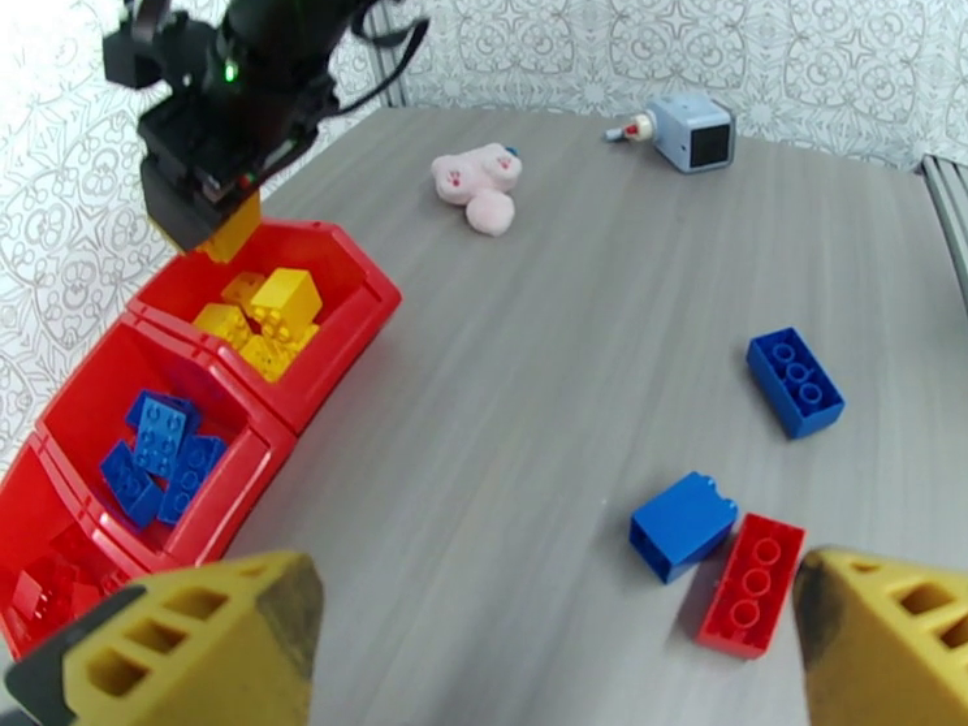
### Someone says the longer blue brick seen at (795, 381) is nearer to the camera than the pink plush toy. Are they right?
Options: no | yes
yes

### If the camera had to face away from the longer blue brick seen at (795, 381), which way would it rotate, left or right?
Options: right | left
left

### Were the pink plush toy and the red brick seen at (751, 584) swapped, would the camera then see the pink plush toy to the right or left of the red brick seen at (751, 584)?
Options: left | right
right

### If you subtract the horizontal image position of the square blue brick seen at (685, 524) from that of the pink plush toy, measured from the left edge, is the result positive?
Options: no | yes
no

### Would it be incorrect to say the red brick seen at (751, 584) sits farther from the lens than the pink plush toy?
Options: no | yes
yes

